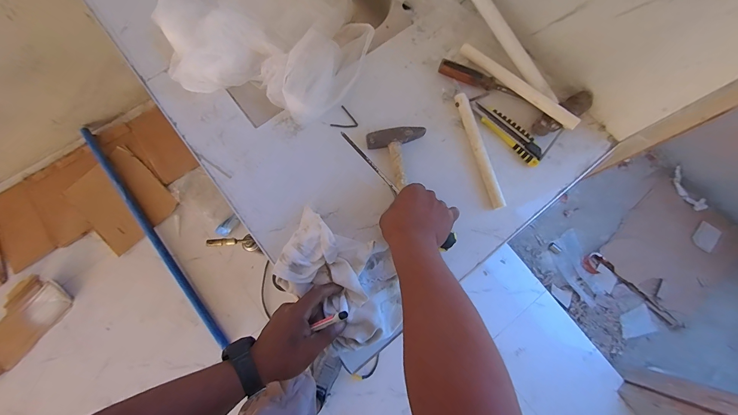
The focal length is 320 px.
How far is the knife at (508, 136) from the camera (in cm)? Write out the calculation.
Edge pixels: (473, 101), (539, 162)
Real span parallel to the image plane ≈ 15.5 cm
Apparent span = √((539 - 473)² + (162 - 101)²) = 90 px
Distance = focal length · real span / apparent span = 320 · 15.5 / 90 = 55.1 cm
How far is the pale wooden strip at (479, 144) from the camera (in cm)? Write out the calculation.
Edge pixels: (459, 93), (500, 207)
Real span parallel to the image plane ≈ 20.7 cm
Apparent span = √((500 - 459)² + (207 - 93)²) = 121 px
Distance = focal length · real span / apparent span = 320 · 20.7 / 121 = 54.7 cm
